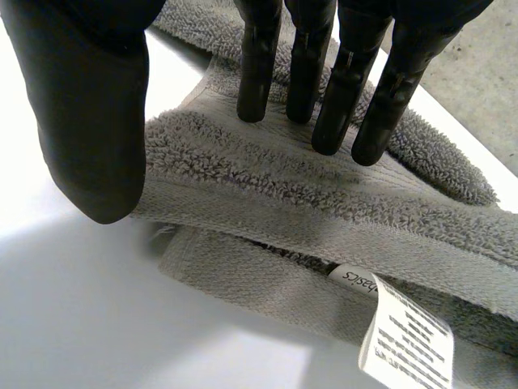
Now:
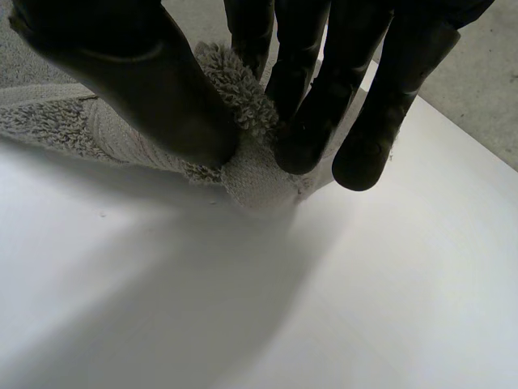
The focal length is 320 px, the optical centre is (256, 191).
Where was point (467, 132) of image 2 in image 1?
[514, 174]
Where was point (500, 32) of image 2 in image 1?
out of view
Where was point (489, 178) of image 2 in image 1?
out of view
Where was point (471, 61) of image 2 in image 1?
out of view
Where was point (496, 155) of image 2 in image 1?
out of view
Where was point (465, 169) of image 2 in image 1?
out of view
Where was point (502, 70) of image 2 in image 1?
out of view
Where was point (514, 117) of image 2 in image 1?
out of view
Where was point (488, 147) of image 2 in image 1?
out of view
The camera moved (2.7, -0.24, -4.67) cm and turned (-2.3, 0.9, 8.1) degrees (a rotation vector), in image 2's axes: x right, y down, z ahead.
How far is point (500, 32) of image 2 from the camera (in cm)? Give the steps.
Match in image 1: out of view, so can't triangulate
Depth by eye ≈ 50.1 cm
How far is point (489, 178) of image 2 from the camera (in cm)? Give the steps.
Match in image 1: out of view, so can't triangulate
Depth by eye ≈ 47.0 cm
